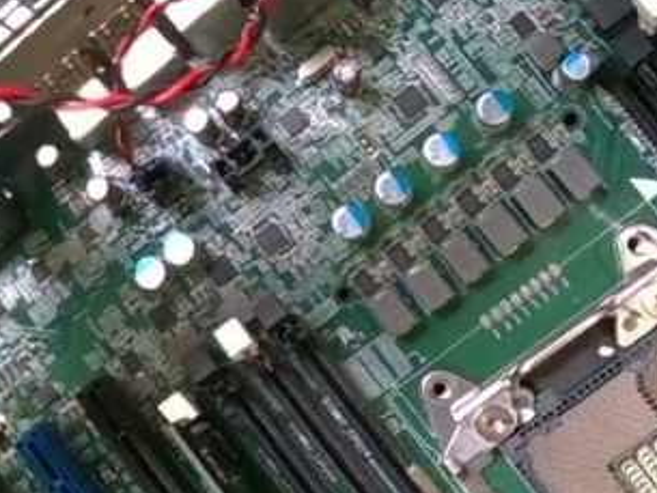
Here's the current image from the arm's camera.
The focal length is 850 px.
Where along the depth axis is the motherboard at (281, 263), counting from the camera? Report lengths in cm.
Answer:
21.0 cm.
Quick one: depth of the surface at (401, 360)? Report lengths in cm.
Answer:
Its depth is about 20.5 cm.
The surface at (119, 410) is less than 10 cm from camera, true? True or false?
Answer:
false
Work out how far the surface at (645, 80) is from the camera's viewpoint. Report lengths in cm.
Answer:
Depth: 20.2 cm.
